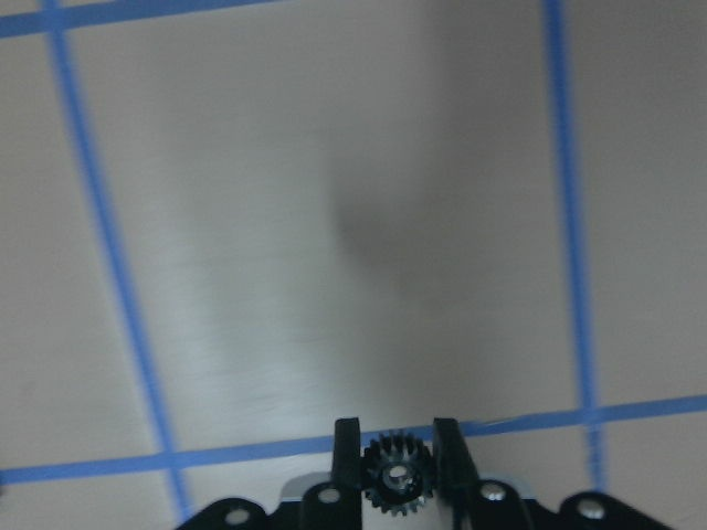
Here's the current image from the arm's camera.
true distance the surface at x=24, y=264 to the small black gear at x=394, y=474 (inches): 9.0
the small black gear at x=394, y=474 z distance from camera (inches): 5.9
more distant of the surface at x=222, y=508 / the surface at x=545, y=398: surface at x=545, y=398
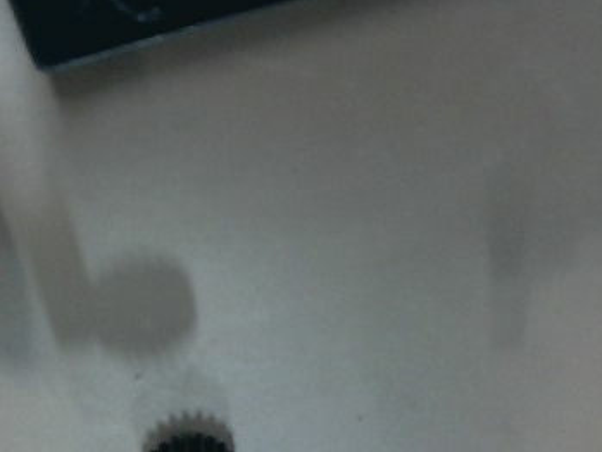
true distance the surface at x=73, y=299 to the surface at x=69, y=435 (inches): 1.4
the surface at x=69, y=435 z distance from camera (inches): 7.0
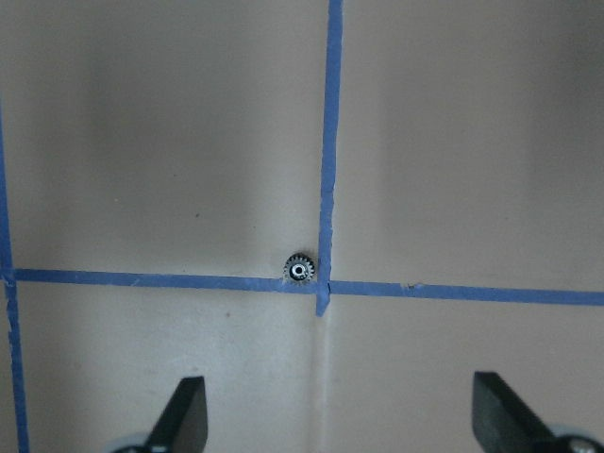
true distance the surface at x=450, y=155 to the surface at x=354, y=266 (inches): 4.0
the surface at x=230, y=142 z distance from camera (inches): 12.1
